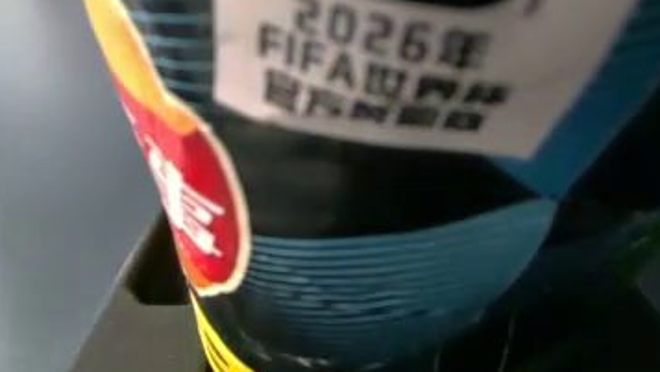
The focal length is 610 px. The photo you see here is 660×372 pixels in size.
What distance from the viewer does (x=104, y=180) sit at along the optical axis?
0.255 m

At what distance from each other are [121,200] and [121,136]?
3.6cm

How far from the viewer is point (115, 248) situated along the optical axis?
23.6 centimetres

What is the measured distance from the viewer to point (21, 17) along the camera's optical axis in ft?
1.027

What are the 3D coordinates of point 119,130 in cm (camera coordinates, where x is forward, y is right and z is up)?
(27.1, -9.6, 2.6)

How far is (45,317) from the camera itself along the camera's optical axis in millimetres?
218

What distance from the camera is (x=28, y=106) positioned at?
27.5 centimetres

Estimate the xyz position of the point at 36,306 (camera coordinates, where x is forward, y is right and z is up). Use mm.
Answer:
(220, -106, -43)

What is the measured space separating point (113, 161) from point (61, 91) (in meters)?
0.053

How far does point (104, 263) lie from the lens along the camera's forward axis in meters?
0.232

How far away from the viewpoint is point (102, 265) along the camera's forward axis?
232mm

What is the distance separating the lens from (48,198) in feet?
0.810

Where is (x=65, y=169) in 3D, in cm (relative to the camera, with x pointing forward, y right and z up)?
(25.6, -11.3, 0.7)

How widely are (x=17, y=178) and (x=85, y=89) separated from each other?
0.185ft

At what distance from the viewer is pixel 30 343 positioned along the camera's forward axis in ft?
0.697
